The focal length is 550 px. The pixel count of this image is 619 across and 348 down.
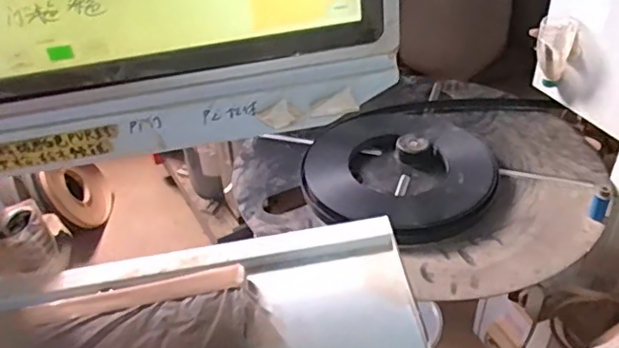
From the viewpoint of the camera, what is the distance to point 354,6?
2.002 feet

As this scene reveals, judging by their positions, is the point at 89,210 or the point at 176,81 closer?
the point at 176,81

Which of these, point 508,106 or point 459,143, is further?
point 508,106

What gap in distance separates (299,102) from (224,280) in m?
0.245

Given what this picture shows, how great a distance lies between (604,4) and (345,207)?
598 millimetres

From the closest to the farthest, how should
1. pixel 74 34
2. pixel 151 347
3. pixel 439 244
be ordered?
pixel 74 34 < pixel 151 347 < pixel 439 244

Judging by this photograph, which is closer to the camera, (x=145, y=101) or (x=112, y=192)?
(x=145, y=101)

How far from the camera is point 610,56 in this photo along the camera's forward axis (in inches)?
39.84

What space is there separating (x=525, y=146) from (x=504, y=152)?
0.055 metres

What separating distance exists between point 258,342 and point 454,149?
650mm

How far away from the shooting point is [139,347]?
2.120 ft

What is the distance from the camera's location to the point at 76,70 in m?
0.614

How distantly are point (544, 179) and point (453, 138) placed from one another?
0.643 ft

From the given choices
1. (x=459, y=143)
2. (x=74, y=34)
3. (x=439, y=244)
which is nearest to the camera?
(x=74, y=34)

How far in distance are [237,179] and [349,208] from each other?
242 millimetres

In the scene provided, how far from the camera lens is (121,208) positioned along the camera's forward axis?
2.661m

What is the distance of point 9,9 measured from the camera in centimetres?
55.2

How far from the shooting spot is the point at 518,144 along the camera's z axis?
1.171m

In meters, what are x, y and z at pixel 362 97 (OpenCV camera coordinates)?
(0.064, -0.093, 0.672)

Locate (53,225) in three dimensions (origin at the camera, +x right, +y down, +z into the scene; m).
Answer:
(-0.394, 0.080, 0.850)

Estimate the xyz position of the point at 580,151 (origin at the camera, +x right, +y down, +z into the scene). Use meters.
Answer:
(0.554, -0.046, 1.128)

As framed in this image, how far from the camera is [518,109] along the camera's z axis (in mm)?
1291

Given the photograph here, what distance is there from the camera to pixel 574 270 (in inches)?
47.49
